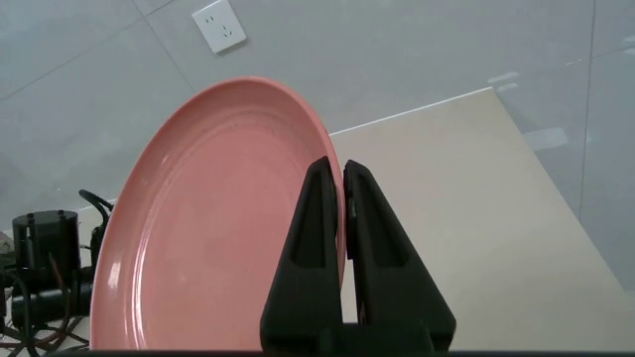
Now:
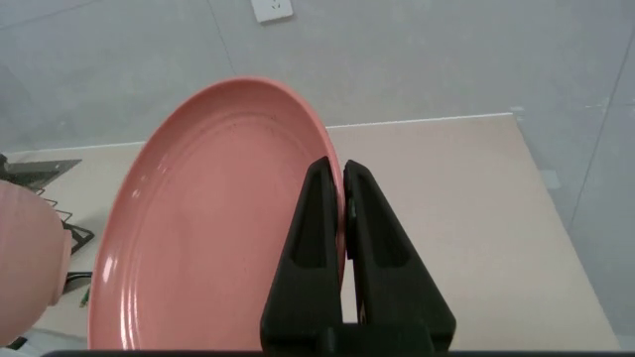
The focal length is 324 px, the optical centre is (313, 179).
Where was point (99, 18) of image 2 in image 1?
[63, 83]
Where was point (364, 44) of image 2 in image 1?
[324, 50]
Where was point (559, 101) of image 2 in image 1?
[537, 63]
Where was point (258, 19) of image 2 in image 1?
[214, 50]
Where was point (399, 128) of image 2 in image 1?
[380, 126]
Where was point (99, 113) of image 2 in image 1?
[88, 173]
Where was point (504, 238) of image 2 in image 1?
[504, 225]
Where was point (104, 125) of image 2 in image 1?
[95, 184]
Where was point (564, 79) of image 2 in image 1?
[536, 40]
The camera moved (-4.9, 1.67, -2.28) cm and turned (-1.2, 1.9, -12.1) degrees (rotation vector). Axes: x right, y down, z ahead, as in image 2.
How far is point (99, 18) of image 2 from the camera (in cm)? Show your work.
Same point in image 1: (63, 83)
Lens distortion: small
With the camera's turn undone = (63, 83) rotated by (1.2, -1.9, 12.1) degrees = (71, 20)
Disparity in x = 71 - 99 = -28 px
Pixels from centre = 71 - 313 = -242 px
Depth = (focal length * move right - pixels from centre * move ahead) / disparity = (324 * (-4.9) - (-242) * (-2.28)) / (-28) = (-1587.6 - 551.76) / (-28) = -2139.36 / (-28) = 76.4 cm
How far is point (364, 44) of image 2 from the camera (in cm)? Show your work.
Same point in image 1: (324, 50)
Lens distortion: small
With the camera's turn undone = (324, 50) rotated by (1.2, -1.9, 12.1) degrees = (341, 46)
Disparity in x = 341 - 364 = -23 px
Pixels from centre = 341 - 313 = 28 px
Depth = (focal length * move right - pixels from centre * move ahead) / disparity = (324 * (-4.9) - 28 * (-2.28)) / (-23) = (-1587.6 - (-63.84)) / (-23) = -1523.76 / (-23) = 66.3 cm
